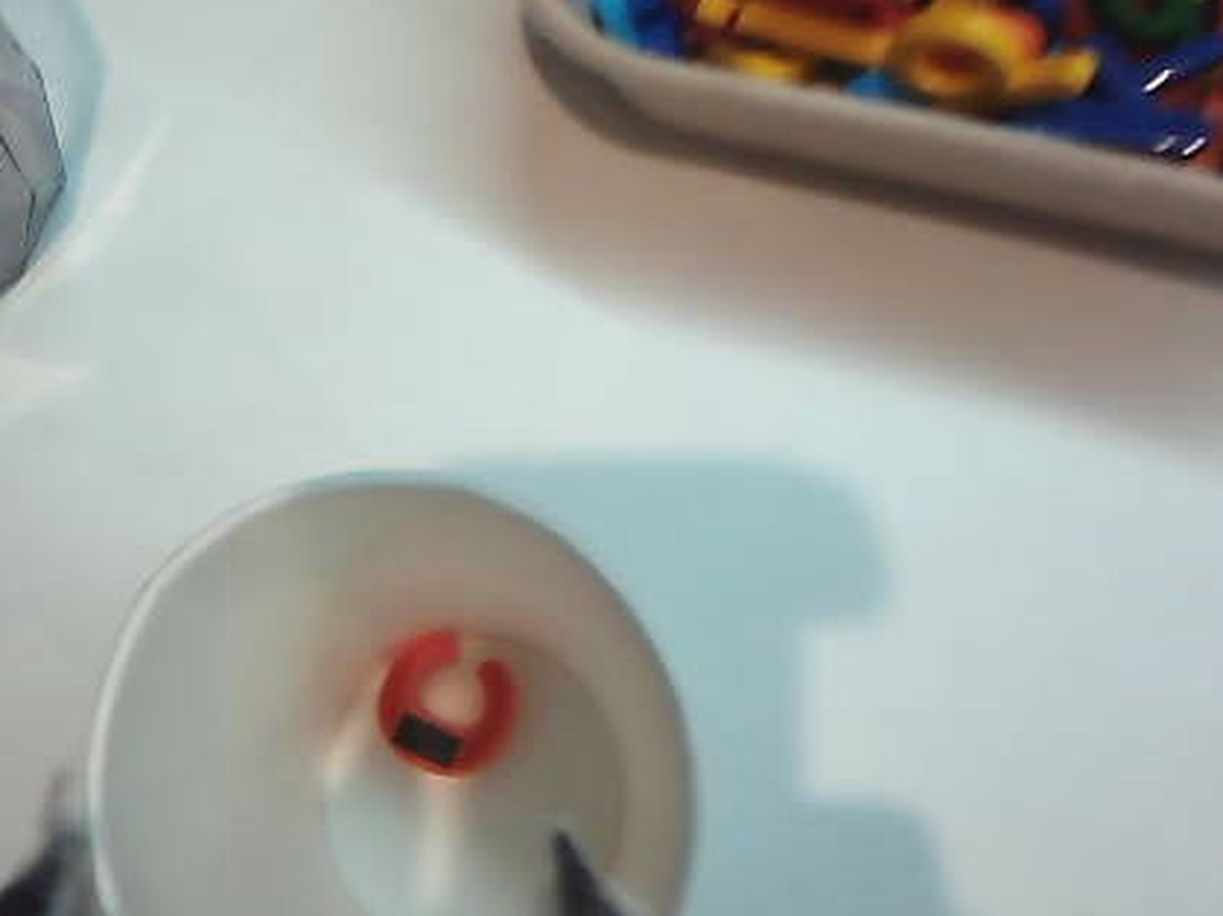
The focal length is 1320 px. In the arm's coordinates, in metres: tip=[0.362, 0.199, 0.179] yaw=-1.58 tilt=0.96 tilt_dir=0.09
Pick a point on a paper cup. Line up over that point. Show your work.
Paper cup: pixel (392, 789)
Going straight down, the gripper lands at: (504, 879)
Offset right in the image ≈ -0.020 m
Offset up in the image ≈ 0.014 m
Image right, in the arm's axes = (cos(yaw), sin(yaw)) = (cos(-1.58), sin(-1.58)) = (-0.009, -1.000)
Image up, in the arm's axes = (-sin(yaw), cos(yaw)) = (1.000, -0.009)
Move = offset right * image right + offset up * image up = -0.020 * (-0.009, -1.000) + 0.014 * (1.000, -0.009) = (0.014, 0.020) m
New position = tip + move = (0.362, 0.199) + (0.014, 0.020) = (0.376, 0.219) m
Length of the move = sqrt(0.014^2 + 0.020^2) = 0.024 m
Lined up before the move (within 0.02 m)? 0.024 >= 0.02, so no
